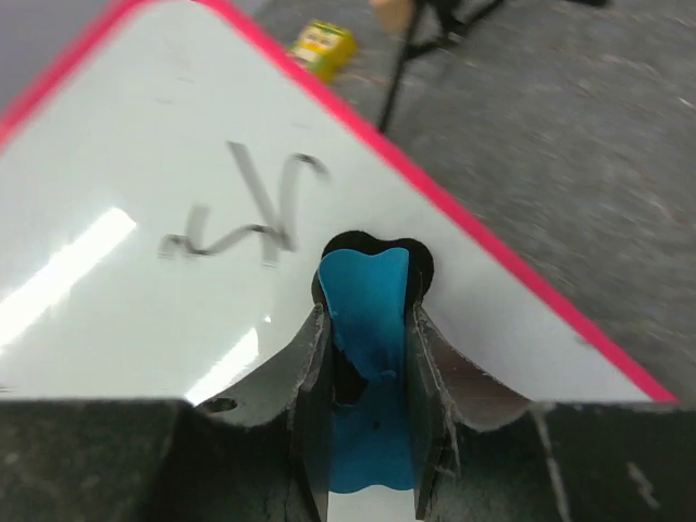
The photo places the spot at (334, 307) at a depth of 134 mm.
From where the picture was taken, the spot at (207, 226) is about 152 mm away.
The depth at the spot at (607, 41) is 298 mm.
